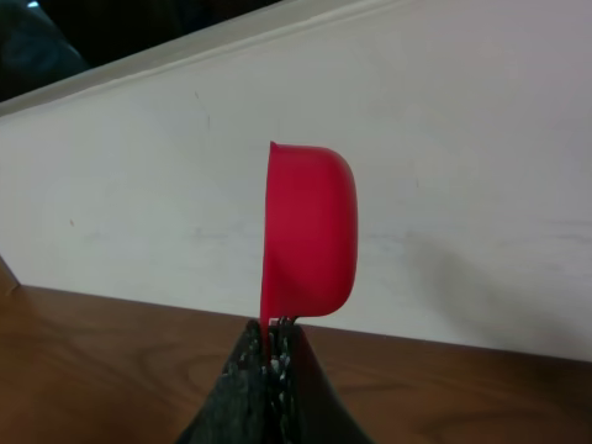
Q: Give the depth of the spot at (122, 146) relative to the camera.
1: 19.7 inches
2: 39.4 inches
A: 1: 19.7 inches
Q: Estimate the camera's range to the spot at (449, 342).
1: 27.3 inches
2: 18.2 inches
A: 2: 18.2 inches
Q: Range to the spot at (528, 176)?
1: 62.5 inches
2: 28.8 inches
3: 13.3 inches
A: 3: 13.3 inches
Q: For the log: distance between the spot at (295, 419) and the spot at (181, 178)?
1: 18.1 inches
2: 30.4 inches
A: 1: 18.1 inches
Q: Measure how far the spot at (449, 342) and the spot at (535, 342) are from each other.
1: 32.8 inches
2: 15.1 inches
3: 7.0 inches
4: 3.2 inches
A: 4: 3.2 inches
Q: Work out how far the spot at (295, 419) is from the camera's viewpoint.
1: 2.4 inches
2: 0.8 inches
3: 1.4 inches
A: 1: 2.4 inches
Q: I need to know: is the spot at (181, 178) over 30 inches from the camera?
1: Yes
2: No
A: 2: No
